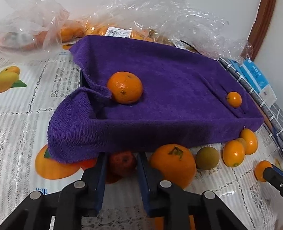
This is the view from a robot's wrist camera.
camera to the tiny orange located at (234,99) distance pls 0.240 m
How far into the scene is the green stem located at (176,151), counting from the camera? 0.114 m
If I'm looking through this camera, how far away is the spot at (199,160)? 0.143 m
What distance separates the mandarin located at (124,87) from the camera? 0.157 m
